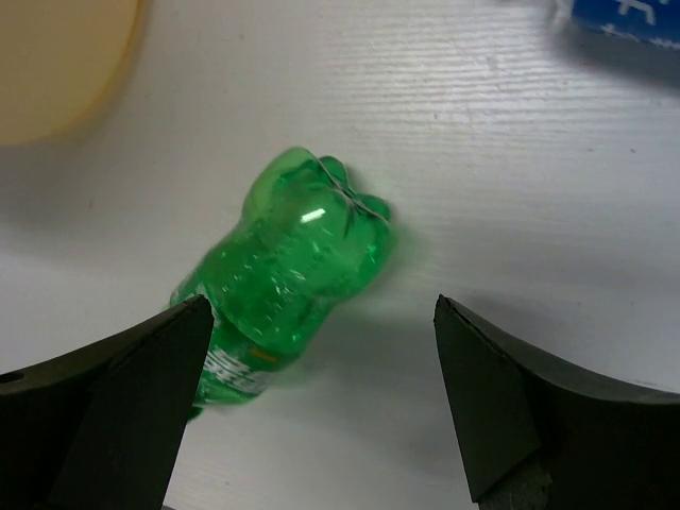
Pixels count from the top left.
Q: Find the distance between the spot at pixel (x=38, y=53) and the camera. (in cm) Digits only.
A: 18.2
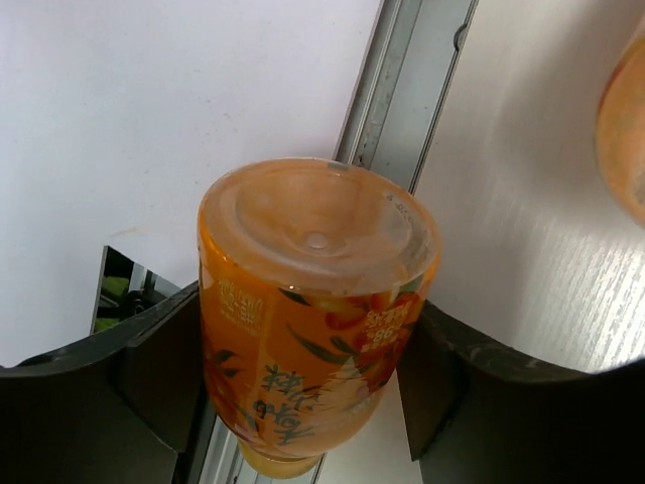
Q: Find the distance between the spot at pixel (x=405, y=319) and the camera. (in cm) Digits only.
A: 9.0
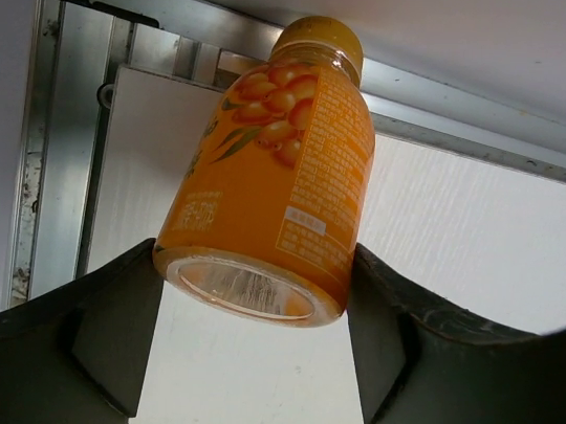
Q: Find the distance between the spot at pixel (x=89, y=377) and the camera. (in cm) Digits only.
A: 8.4
